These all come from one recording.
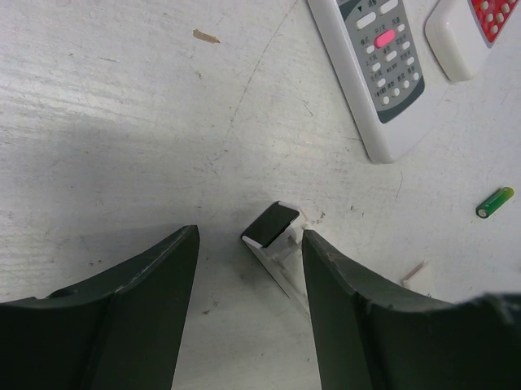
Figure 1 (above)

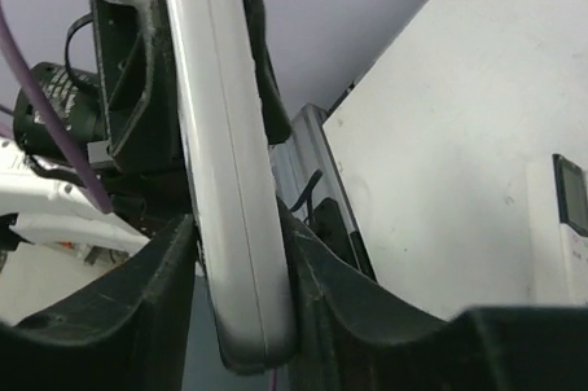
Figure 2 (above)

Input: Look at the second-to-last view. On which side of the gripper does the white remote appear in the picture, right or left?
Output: right
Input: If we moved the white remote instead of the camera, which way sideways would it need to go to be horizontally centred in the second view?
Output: left
